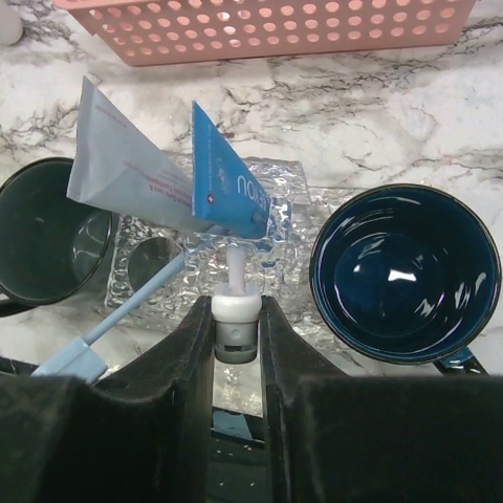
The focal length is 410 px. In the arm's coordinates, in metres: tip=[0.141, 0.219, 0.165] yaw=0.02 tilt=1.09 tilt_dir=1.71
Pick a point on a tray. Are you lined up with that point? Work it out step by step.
Tray: pixel (281, 178)
Where the gripper would land if it went straight down: (241, 308)
Error right in the image ≈ 0.004 m
Error up in the image ≈ 0.074 m
Image right, in the arm's axes = (cos(yaw), sin(yaw)) = (cos(0.02), sin(0.02)) = (1.000, 0.020)
Image up, in the arm's axes = (-sin(yaw), cos(yaw)) = (-0.020, 1.000)
Move = error right * image right + error up * image up = 0.004 * (1.000, 0.020) + 0.074 * (-0.020, 1.000) = (0.003, 0.074) m
Target = tip + move = (0.141, 0.219) + (0.003, 0.074) = (0.144, 0.293) m
Distance to move = sqrt(0.003^2 + 0.074^2) = 0.074 m
Lined up (within 0.02 m)? 0.074 >= 0.02, so no
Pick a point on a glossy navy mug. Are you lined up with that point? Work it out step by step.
Glossy navy mug: pixel (403, 275)
Where the gripper would land if it went straight down: (241, 308)
Error right in the image ≈ 0.073 m
Error up in the image ≈ 0.030 m
Image right, in the arm's axes = (cos(yaw), sin(yaw)) = (cos(0.02), sin(0.02)) = (1.000, 0.020)
Image up, in the arm's axes = (-sin(yaw), cos(yaw)) = (-0.020, 1.000)
Move = error right * image right + error up * image up = 0.073 * (1.000, 0.020) + 0.030 * (-0.020, 1.000) = (0.072, 0.031) m
Target = tip + move = (0.141, 0.219) + (0.072, 0.031) = (0.213, 0.250) m
Distance to move = sqrt(0.072^2 + 0.031^2) = 0.078 m
Lined up (within 0.02 m)? 0.078 >= 0.02, so no
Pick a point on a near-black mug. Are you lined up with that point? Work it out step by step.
Near-black mug: pixel (36, 236)
Where the gripper would land if it went straight down: (241, 308)
Error right in the image ≈ -0.175 m
Error up in the image ≈ 0.061 m
Image right, in the arm's axes = (cos(yaw), sin(yaw)) = (cos(0.02), sin(0.02)) = (1.000, 0.020)
Image up, in the arm's axes = (-sin(yaw), cos(yaw)) = (-0.020, 1.000)
Move = error right * image right + error up * image up = -0.175 * (1.000, 0.020) + 0.061 * (-0.020, 1.000) = (-0.176, 0.057) m
Target = tip + move = (0.141, 0.219) + (-0.176, 0.057) = (-0.035, 0.276) m
Distance to move = sqrt((-0.176)^2 + 0.057^2) = 0.185 m
Lined up (within 0.02 m)? 0.185 >= 0.02, so no
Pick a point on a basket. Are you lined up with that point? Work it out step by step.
Basket: pixel (265, 25)
Where the gripper would land if it went straight down: (241, 308)
Error right in the image ≈ -0.011 m, after correcting for the viewing angle (in raw pixels, the point is right of the landing spot)
Error up in the image ≈ 0.207 m
Image right, in the arm's axes = (cos(yaw), sin(yaw)) = (cos(0.02), sin(0.02)) = (1.000, 0.020)
Image up, in the arm's axes = (-sin(yaw), cos(yaw)) = (-0.020, 1.000)
Move = error right * image right + error up * image up = -0.011 * (1.000, 0.020) + 0.207 * (-0.020, 1.000) = (-0.015, 0.207) m
Target = tip + move = (0.141, 0.219) + (-0.015, 0.207) = (0.126, 0.426) m
Distance to move = sqrt((-0.015)^2 + 0.207^2) = 0.208 m
Lined up (within 0.02 m)? 0.208 >= 0.02, so no
